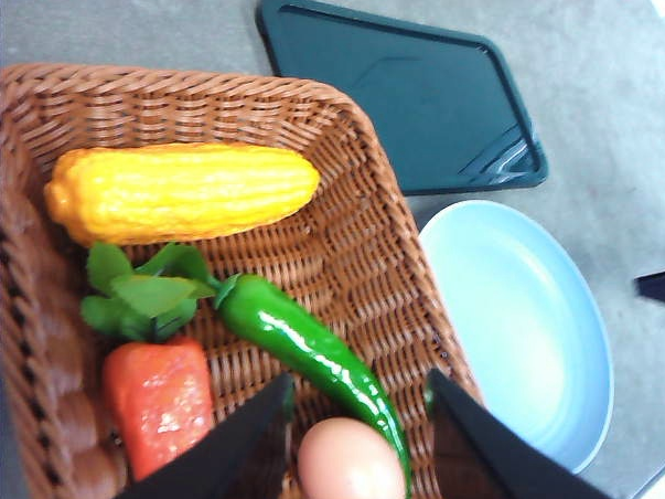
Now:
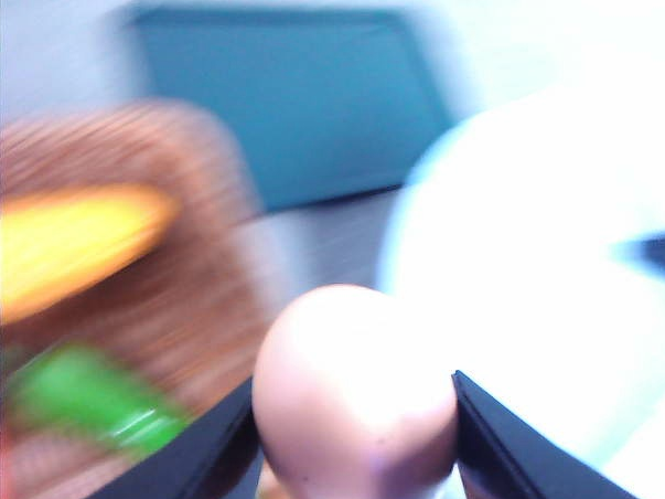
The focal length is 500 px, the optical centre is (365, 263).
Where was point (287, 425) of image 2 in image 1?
moved
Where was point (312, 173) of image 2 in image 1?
[422, 164]
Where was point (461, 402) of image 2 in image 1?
on the gripper
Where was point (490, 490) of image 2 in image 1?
on the gripper
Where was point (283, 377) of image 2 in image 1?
moved
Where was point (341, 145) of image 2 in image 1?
[443, 143]
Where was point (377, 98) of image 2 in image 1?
[471, 109]
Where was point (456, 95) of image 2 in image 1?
[531, 118]
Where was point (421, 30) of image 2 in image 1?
[504, 58]
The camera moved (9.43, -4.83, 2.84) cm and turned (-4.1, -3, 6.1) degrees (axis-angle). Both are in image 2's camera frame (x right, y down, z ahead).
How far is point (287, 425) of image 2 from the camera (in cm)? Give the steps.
In image 1: it moved, so can't triangulate
Depth ≈ 9.2 cm
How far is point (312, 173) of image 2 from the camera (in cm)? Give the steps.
In image 1: (422, 164)
Lens distortion: small
Corrected for the turn = (422, 164) rotated by (4.1, 3, -6.1) degrees = (437, 118)
Shift in x = 437 - 312 = 125 px
Pixels from centre = 437 - 365 = 72 px
Depth = (focal length * move right - pixels from centre * move ahead) / shift = (500 * 9.43 - 72 * 2.84) / 125 = (4715 - 204.48) / 125 = 4510.52 / 125 = 36.1 cm
